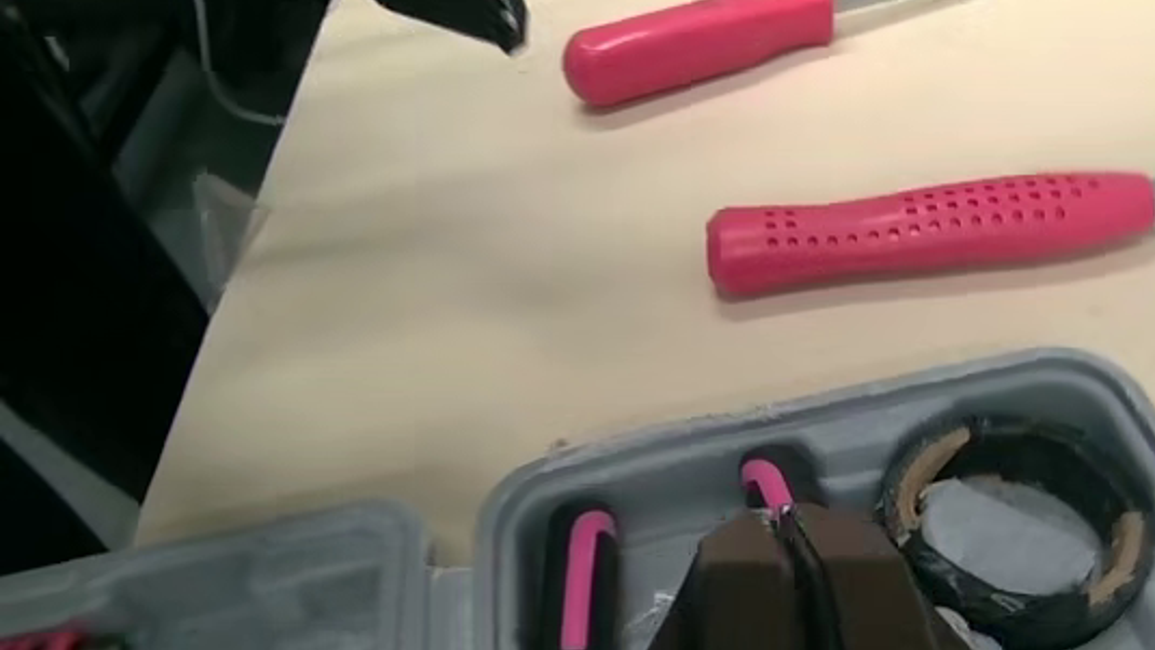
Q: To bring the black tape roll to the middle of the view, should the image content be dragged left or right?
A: left
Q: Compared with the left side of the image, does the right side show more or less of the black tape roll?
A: more
